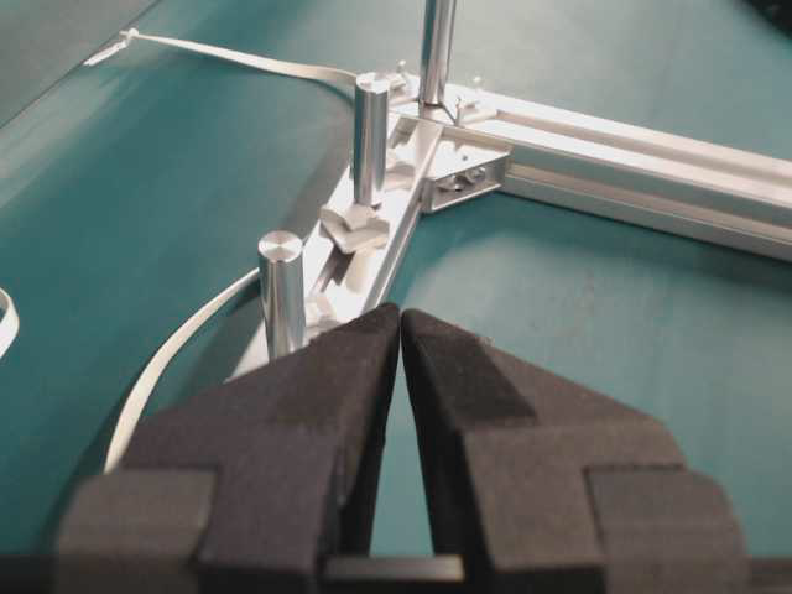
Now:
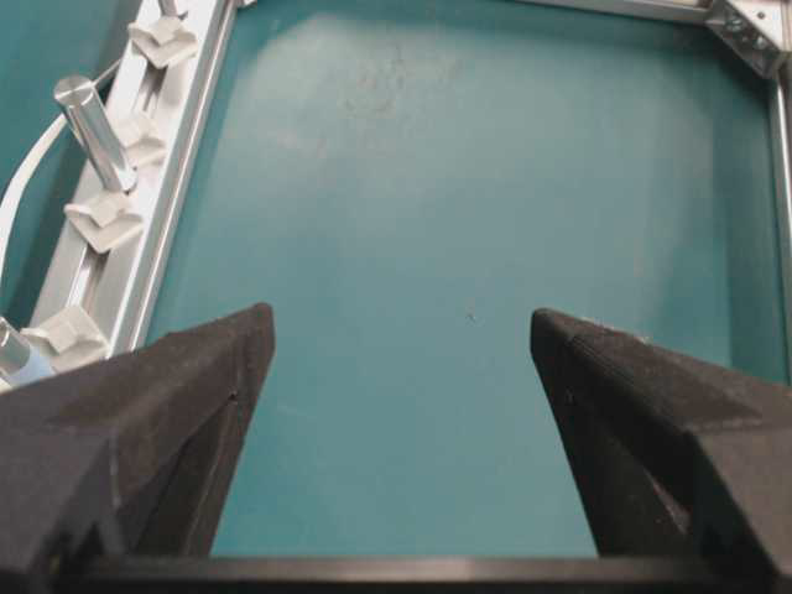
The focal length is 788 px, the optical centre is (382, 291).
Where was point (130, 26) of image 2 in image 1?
[322, 207]
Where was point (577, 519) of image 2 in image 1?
out of view
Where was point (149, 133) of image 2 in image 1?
[328, 316]
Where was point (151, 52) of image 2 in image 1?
[340, 236]
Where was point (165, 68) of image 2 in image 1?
[352, 254]
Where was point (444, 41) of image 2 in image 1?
[639, 275]
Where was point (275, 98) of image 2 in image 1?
[453, 307]
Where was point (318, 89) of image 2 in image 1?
[500, 305]
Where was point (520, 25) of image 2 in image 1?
[721, 270]
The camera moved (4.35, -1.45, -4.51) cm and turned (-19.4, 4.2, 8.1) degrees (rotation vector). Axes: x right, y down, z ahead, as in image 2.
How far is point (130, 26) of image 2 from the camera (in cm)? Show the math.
Same point in image 1: (322, 207)
Lens distortion: small
Corrected for the turn = (322, 207) rotated by (19.4, -4.2, -8.1) degrees = (221, -71)
Parallax in y = -71 - 26 = -97 px
Pixels from centre = -71 - 291 = -362 px
Depth = (focal length * move down - pixels from centre * move ahead) / parallax = (788 * (-1.45) - (-362) * (-4.51)) / (-97) = (-1142.6 - 1632.62) / (-97) = -2775.22 / (-97) = 28.6 cm
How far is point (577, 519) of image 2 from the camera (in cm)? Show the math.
Same point in image 1: out of view, so can't triangulate
Depth: about 26.8 cm
